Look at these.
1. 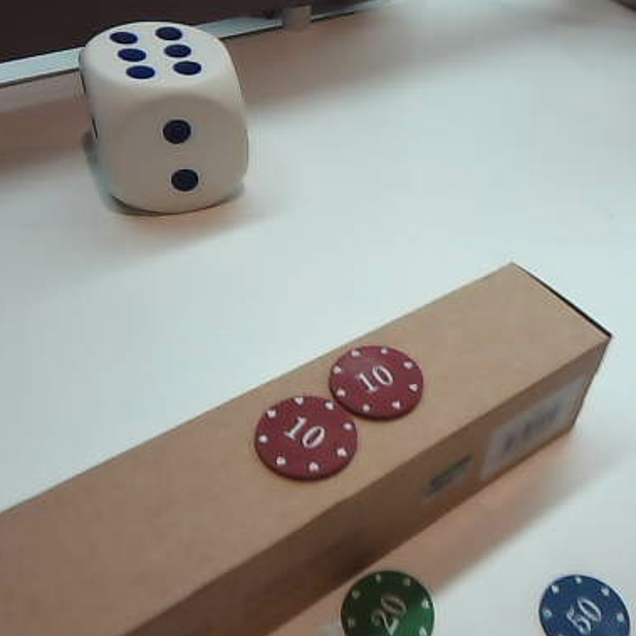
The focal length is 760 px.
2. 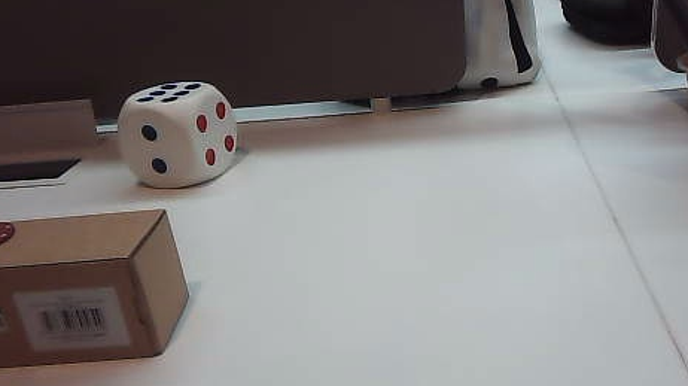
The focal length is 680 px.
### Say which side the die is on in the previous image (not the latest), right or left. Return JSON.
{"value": "left"}

